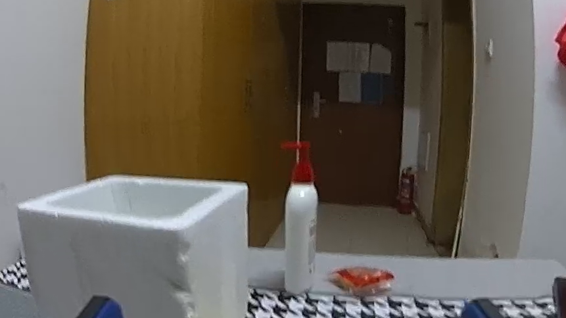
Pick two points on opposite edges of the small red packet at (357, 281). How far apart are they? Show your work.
Real size ~ 8.7 cm
Edge pixels: (332, 281), (393, 281)
Size in pixels = 393 - 332 = 61 px
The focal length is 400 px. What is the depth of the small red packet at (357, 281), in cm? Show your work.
Depth = focal length * real size / size in pixels = 400 * 8.7 / 61 = 57.0 cm
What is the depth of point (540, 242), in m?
1.314
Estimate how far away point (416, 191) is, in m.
3.716
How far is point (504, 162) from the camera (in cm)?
155.2
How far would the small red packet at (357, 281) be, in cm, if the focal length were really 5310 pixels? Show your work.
Depth = focal length * real size / size in pixels = 5310 * 8.7 / 61 = 757.3 cm
